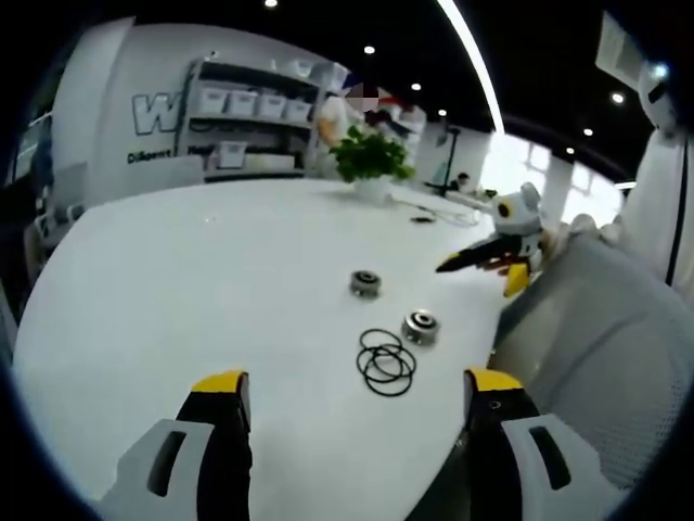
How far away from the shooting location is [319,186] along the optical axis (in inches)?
44.11

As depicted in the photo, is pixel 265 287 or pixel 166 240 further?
pixel 166 240

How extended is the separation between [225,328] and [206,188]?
870 millimetres

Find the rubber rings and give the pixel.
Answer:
(387, 364)

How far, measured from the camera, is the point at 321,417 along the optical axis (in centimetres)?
14.3

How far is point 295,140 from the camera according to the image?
2.67 meters

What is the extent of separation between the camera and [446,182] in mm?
2096

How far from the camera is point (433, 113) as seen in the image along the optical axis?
4.24 meters

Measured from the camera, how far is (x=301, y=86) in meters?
1.99

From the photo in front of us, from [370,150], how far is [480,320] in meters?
0.74

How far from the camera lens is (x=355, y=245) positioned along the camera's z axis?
0.46 metres

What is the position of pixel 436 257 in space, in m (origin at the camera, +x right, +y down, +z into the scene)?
(0.181, -0.018, 0.479)

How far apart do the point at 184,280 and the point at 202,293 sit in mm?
46

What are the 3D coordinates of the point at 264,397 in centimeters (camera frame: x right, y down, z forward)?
(-6.9, 10.2, 14.7)

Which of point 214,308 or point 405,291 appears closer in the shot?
point 214,308

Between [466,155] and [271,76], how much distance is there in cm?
431.0

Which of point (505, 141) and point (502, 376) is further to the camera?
point (505, 141)

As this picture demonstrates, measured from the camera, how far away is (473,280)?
1.339 feet
